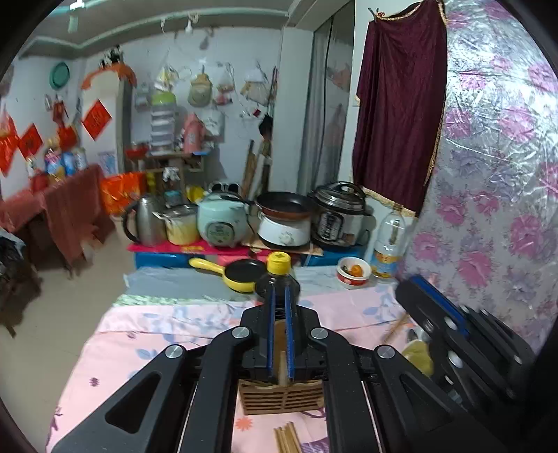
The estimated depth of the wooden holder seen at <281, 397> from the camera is 27 cm.
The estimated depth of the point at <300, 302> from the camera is 58 cm.
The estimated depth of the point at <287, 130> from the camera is 196 cm.
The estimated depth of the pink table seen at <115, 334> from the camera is 39 cm.
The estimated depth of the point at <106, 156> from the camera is 153 cm.
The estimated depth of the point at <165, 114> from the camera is 149 cm.
